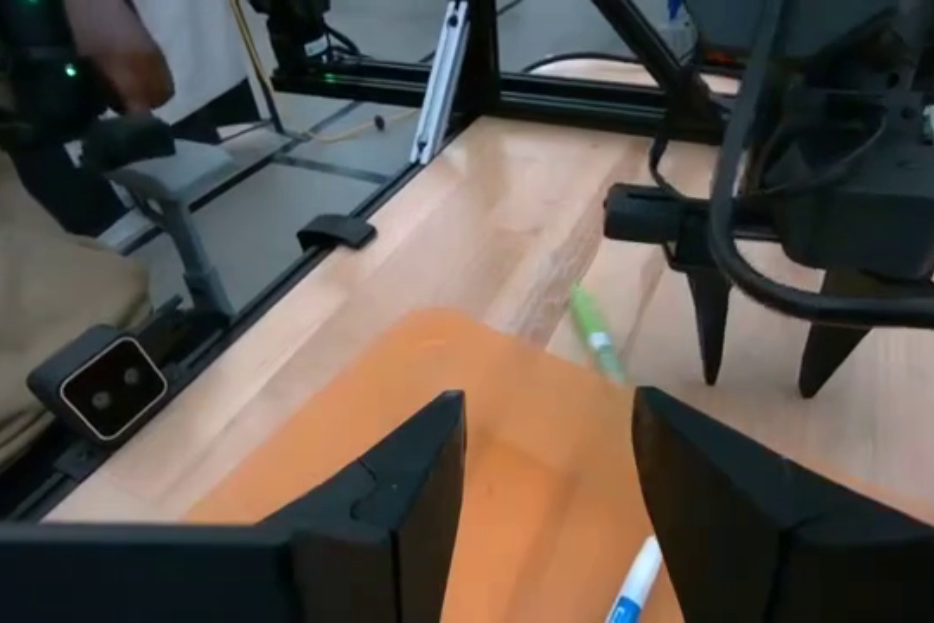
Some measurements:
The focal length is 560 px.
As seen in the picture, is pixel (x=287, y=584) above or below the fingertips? below
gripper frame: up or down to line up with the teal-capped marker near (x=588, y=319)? down
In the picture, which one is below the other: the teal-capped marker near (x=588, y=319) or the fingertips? the fingertips
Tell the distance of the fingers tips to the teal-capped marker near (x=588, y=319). approx. 0.240 metres
